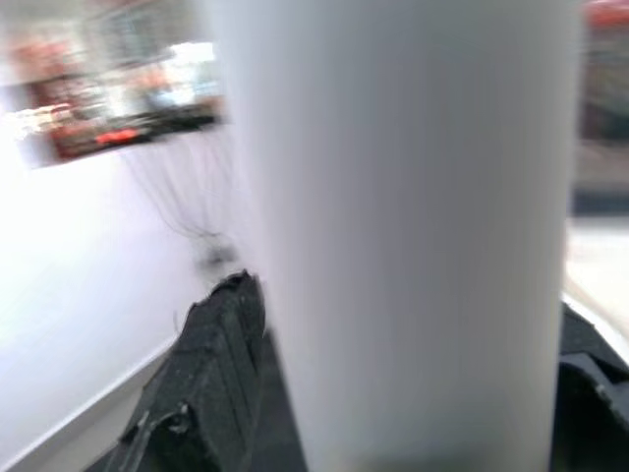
**What distance separates the spot at (199, 453) from the camera? I need it in mm. Return JSON.**
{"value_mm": 60}

**Between the spot at (572, 331) and the spot at (238, 282), which is at greater depth? Return JSON.**
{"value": "spot at (238, 282)"}

**How far does the camera sit from the spot at (574, 359)? I need it in mm. Return JSON.**
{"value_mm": 59}

**Please determine how far apart the spot at (572, 331) and the spot at (234, 354) are. I need it in mm. Return JSON.**
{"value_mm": 57}

**The spot at (574, 359) and the spot at (199, 453): distance? I need it in mm. Return JSON.**
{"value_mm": 58}

**how far away is the spot at (234, 354) from the camera in this shot
I need it in mm. Return JSON.**
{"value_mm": 73}

